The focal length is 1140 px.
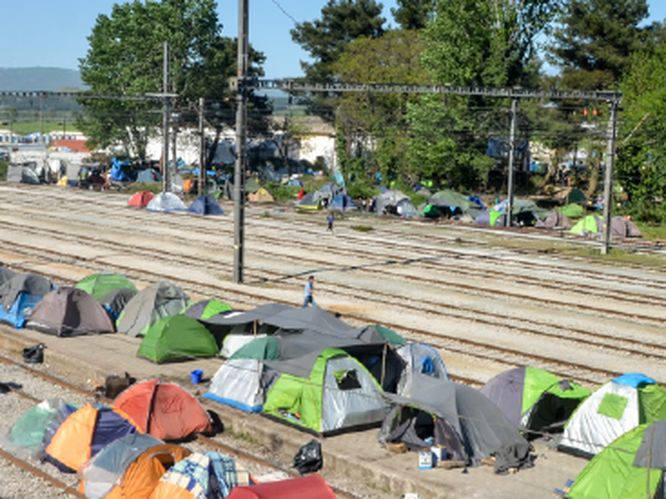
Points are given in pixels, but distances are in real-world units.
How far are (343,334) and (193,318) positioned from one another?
4384 mm

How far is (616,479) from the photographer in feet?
53.8

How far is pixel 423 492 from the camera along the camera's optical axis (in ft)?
57.3

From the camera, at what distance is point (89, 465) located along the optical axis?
17119 millimetres

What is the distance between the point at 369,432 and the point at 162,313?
9290 millimetres

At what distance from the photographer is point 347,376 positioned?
20659 mm

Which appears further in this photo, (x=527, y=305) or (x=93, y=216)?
(x=93, y=216)

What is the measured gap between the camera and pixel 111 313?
2895 cm

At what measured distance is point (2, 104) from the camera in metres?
56.8

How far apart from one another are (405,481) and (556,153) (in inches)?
2380

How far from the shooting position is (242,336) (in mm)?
24257

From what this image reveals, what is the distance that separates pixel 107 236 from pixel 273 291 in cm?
1569

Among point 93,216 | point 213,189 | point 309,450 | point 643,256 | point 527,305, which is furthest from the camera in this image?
point 213,189

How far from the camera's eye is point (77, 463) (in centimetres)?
1785

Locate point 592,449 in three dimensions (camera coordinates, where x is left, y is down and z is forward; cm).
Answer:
(-430, 333, 1910)

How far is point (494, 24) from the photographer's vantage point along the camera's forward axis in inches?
2625

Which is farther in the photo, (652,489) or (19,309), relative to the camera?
(19,309)

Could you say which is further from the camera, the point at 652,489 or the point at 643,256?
the point at 643,256

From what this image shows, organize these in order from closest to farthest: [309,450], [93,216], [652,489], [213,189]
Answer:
[652,489]
[309,450]
[93,216]
[213,189]

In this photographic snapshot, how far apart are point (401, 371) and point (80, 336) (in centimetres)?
913

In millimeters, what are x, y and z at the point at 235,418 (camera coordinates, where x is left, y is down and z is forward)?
(1820, 3136, 20909)

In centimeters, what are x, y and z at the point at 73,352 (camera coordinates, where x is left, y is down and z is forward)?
(603, 240, 2602)

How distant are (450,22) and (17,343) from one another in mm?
43982
